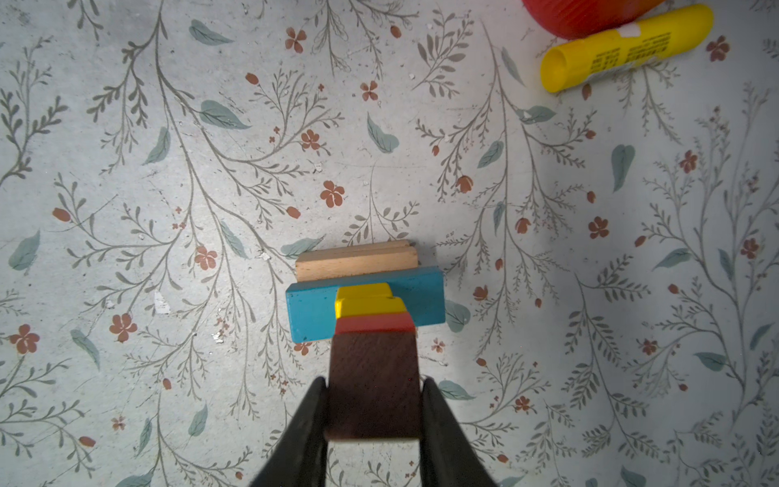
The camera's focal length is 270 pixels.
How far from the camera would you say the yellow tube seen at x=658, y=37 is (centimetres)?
16.6
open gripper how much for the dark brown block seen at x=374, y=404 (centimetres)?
3.0
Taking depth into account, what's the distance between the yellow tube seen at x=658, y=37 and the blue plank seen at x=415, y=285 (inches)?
8.1
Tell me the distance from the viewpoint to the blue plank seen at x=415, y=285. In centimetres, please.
15.6
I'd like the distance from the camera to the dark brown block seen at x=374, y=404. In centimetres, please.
8.6
